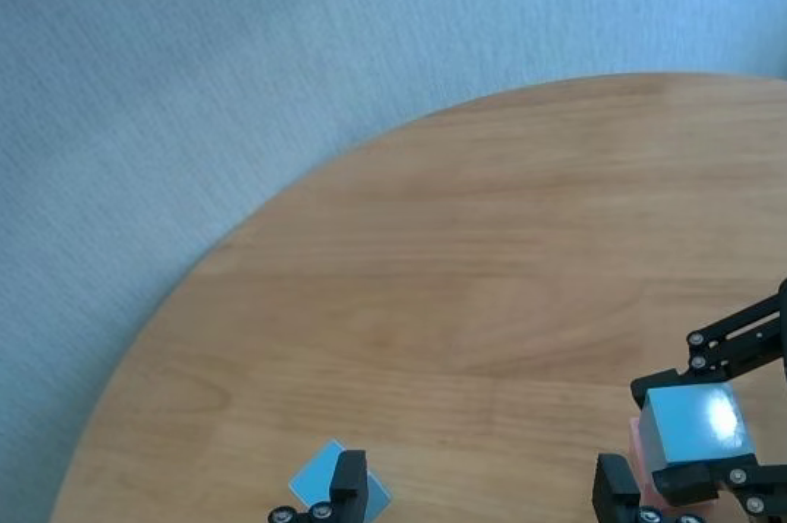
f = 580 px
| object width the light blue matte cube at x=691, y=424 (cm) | 3.6 |
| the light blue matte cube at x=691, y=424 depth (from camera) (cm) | 20.4 |
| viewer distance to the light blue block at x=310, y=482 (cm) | 27.0 |
